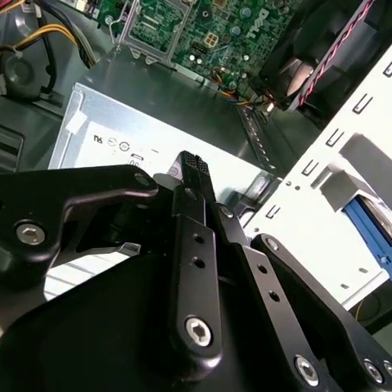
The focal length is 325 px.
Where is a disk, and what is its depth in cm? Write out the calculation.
Location: (383, 245)
Edges: (371, 253), (391, 239)
Span in the image = sqrt((391 - 371)^2 + (253 - 239)^2) = 24 px
Real span: about 2.2 cm
Distance = focal length * real span / span in the image = 325 * 2.2 / 24 = 29.8 cm
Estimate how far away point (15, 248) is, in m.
0.066
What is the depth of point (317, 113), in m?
0.191
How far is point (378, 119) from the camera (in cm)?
34.9
